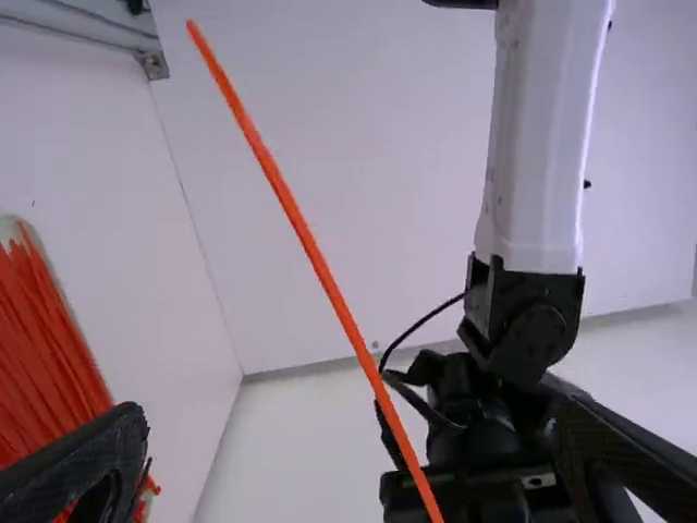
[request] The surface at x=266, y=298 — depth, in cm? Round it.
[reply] roughly 88 centimetres
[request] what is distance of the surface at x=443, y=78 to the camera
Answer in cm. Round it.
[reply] roughly 74 centimetres
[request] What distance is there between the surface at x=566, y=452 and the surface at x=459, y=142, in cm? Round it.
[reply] roughly 76 centimetres
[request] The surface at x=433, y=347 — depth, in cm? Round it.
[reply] roughly 94 centimetres
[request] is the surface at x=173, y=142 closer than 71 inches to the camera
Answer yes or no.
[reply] yes
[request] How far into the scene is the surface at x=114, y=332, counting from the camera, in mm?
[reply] roughly 515 millimetres
